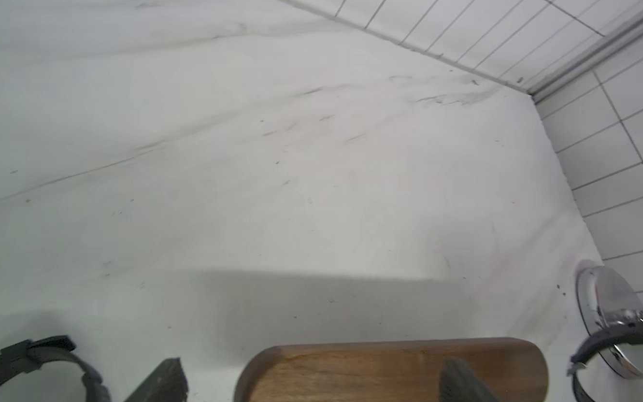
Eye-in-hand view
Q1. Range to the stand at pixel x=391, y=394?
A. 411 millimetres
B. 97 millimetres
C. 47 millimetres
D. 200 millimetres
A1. D

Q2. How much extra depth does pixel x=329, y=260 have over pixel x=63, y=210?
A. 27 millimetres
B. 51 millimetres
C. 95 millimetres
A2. C

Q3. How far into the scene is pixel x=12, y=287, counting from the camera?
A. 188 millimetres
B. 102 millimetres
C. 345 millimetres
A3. A

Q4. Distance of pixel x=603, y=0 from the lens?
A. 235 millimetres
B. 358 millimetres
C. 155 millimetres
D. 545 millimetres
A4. D

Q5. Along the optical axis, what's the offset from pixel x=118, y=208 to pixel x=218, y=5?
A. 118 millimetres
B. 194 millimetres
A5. A

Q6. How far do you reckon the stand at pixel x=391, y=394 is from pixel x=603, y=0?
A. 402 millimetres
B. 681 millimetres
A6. B

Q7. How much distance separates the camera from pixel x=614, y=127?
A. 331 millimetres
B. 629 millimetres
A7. B

